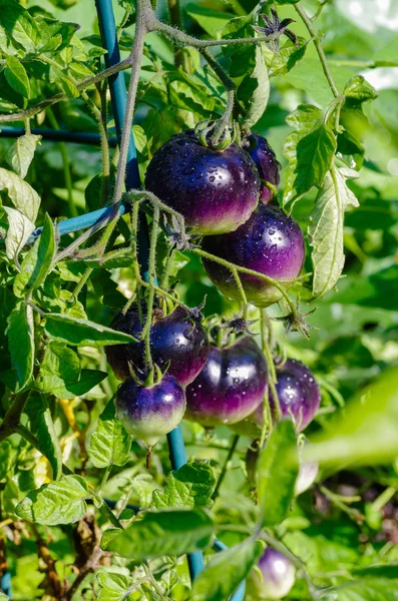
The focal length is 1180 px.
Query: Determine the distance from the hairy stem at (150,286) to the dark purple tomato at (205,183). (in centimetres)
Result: ~6.1 cm
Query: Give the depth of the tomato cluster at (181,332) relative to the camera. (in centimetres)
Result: Roughly 61.0 cm.
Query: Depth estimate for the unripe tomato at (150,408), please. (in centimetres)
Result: Close to 58.1 cm.
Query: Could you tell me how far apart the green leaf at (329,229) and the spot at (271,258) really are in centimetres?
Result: About 4.8 cm.
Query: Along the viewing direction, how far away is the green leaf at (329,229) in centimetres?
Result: The green leaf at (329,229) sits about 66.5 cm away.
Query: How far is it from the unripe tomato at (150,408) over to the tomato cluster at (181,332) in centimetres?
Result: Approximately 4.9 cm.
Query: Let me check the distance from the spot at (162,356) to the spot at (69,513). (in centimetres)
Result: About 9.8 cm, straight-line.
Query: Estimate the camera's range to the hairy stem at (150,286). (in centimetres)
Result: I'd say 57.9 cm.
